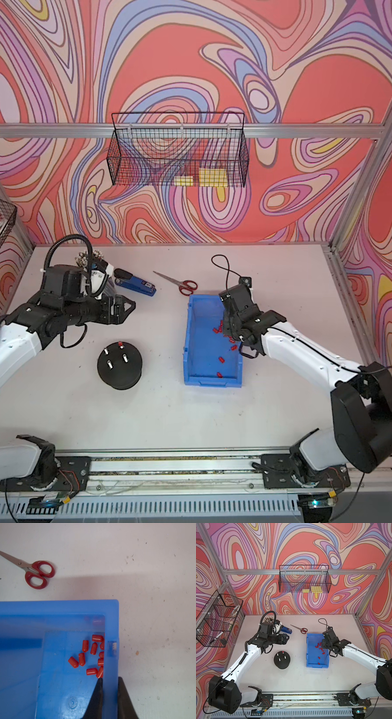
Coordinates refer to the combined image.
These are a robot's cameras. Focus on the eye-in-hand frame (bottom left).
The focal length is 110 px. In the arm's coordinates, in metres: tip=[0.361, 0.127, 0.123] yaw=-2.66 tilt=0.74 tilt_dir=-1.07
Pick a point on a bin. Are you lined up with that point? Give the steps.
Bin: at (28, 607)
Where the gripper would land if it went straight down: (112, 683)
Offset right in the image ≈ -0.082 m
Offset up in the image ≈ 0.062 m
Image right, in the arm's axes = (cos(yaw), sin(yaw)) = (cos(-2.66), sin(-2.66)) = (-0.886, -0.463)
Image up, in the arm's axes = (-sin(yaw), cos(yaw)) = (0.463, -0.886)
Move = offset right × image right + offset up × image up = -0.082 × (-0.886, -0.463) + 0.062 × (0.463, -0.886) = (0.101, -0.017) m
Target = tip + move = (0.361, 0.127) + (0.101, -0.017) = (0.462, 0.110) m
Length of the move = √(0.101² + (-0.017)²) = 0.102 m
Lined up (within 0.02 m)? 0.102 ≥ 0.02, so no
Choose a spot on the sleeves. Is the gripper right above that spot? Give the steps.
Sleeves: at (85, 645)
Where the gripper would land if it went straight down: (112, 683)
Offset right in the image ≈ -0.051 m
Offset up in the image ≈ 0.036 m
Image right, in the arm's axes = (cos(yaw), sin(yaw)) = (cos(-2.66), sin(-2.66)) = (-0.886, -0.463)
Image up, in the arm's axes = (-sin(yaw), cos(yaw)) = (0.463, -0.886)
Move = offset right × image right + offset up × image up = -0.051 × (-0.886, -0.463) + 0.036 × (0.463, -0.886) = (0.062, -0.008) m
Target = tip + move = (0.361, 0.127) + (0.062, -0.008) = (0.423, 0.119) m
Length of the move = √(0.062² + (-0.008)²) = 0.063 m
Lined up (within 0.02 m)? 0.063 ≥ 0.02, so no
